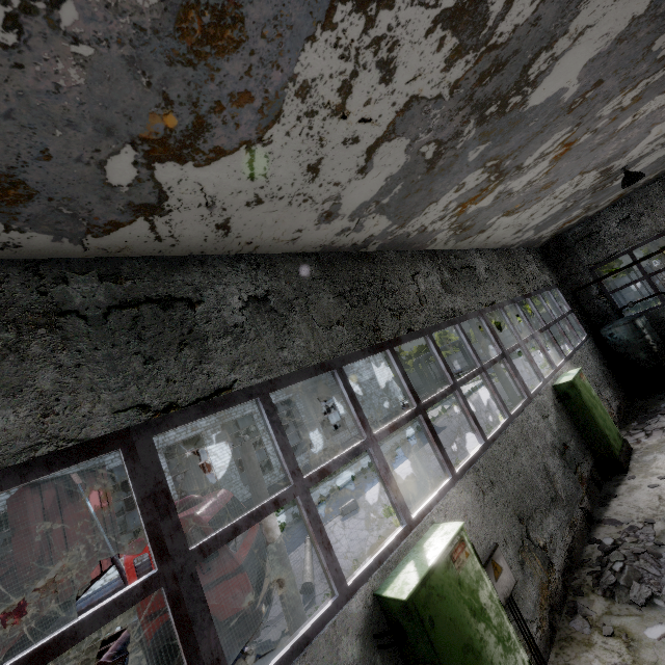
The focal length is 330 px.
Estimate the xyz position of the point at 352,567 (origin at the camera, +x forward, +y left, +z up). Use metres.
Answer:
(9.48, -0.58, -6.71)

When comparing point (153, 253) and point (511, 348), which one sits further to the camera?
point (511, 348)

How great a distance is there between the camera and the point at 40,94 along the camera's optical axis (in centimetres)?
200

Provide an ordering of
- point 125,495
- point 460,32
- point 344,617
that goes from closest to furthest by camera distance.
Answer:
1. point 460,32
2. point 344,617
3. point 125,495

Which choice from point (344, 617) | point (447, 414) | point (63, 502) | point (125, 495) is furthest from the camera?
point (125, 495)

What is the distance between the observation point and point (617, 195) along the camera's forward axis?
11961 millimetres

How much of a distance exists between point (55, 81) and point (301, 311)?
3.32m

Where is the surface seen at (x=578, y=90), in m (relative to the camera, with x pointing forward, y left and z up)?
(4.52, -3.34, 3.28)

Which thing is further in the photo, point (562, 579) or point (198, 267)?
point (562, 579)

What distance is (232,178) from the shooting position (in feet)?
10.7

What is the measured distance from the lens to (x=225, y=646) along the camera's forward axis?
6.98 m

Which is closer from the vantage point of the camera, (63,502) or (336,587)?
(336,587)

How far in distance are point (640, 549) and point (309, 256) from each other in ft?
24.5

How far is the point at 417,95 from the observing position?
10.9 ft

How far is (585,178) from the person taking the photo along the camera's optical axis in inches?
328

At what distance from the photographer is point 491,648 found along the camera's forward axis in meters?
3.69

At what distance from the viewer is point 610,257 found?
13398 mm

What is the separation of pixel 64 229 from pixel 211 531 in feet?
23.1

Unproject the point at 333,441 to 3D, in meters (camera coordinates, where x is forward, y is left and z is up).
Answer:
(32.34, -0.05, -10.56)

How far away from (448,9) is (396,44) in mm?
451

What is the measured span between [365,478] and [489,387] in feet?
45.9

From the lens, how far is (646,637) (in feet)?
14.6

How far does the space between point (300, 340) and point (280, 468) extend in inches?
1042
